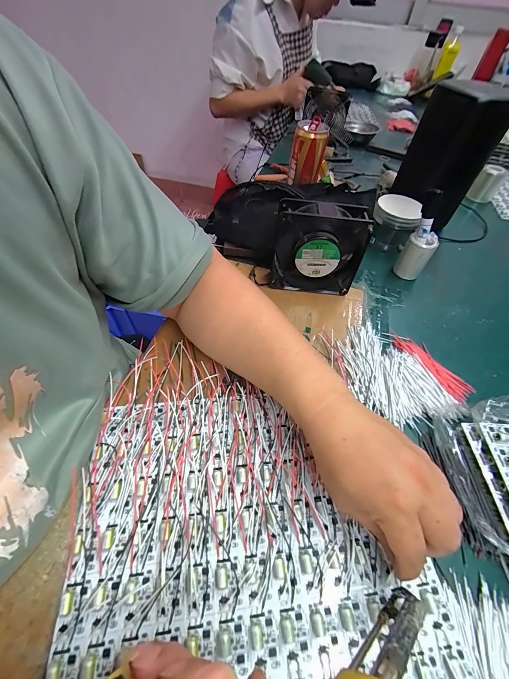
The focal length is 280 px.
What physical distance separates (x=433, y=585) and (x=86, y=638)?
264 millimetres

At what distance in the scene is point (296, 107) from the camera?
1008 millimetres

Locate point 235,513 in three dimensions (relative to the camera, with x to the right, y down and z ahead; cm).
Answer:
(-1.6, 15.2, 24.8)

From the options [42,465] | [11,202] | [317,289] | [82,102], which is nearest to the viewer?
[11,202]

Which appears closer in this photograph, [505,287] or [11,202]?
[11,202]

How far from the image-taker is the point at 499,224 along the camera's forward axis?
0.59 m

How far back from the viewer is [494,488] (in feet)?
0.86

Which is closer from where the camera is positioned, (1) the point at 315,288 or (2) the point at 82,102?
(2) the point at 82,102

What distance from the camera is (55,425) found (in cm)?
24.2

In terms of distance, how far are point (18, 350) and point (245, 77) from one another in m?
1.14

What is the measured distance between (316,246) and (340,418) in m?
0.24

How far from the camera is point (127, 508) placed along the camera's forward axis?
24.8 centimetres

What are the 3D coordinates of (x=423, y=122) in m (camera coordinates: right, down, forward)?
(0.292, -0.373, 0.490)

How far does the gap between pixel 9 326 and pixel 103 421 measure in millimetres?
140

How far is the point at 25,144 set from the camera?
16.6cm

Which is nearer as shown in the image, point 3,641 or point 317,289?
point 3,641

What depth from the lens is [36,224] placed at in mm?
182

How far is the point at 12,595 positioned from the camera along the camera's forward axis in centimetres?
21.3

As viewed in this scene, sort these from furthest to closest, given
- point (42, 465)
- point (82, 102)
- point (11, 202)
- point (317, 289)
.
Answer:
point (317, 289), point (42, 465), point (82, 102), point (11, 202)

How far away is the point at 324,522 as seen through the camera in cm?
24.8

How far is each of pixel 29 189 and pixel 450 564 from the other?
0.42m

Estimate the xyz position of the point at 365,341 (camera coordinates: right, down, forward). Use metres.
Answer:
(0.146, 0.003, 0.372)

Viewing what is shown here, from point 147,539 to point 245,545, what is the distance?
82 mm
